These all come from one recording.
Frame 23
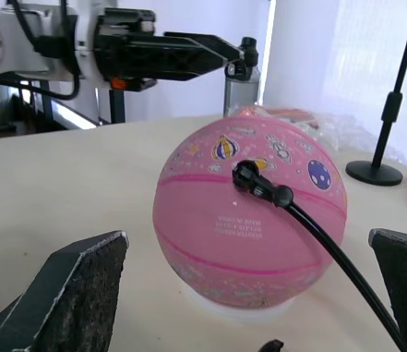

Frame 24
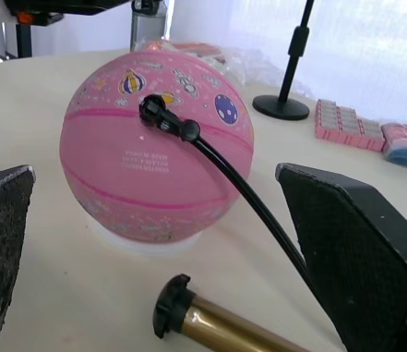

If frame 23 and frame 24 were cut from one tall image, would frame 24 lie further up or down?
down
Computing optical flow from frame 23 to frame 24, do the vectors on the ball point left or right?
left
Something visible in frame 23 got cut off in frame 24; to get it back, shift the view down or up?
up
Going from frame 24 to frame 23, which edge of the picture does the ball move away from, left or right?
left
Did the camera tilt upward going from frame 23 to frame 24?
no
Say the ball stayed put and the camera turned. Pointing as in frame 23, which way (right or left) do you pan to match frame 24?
right
